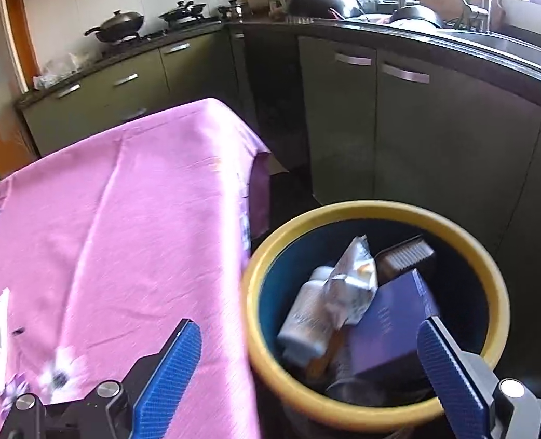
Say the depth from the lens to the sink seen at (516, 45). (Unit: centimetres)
~57.8 centimetres
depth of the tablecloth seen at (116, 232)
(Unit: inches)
~11.4 inches
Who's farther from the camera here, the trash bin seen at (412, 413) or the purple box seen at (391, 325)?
the purple box
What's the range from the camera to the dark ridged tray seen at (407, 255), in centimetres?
~28.9 centimetres
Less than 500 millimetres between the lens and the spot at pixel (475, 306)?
yes
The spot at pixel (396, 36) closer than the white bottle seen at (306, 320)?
no
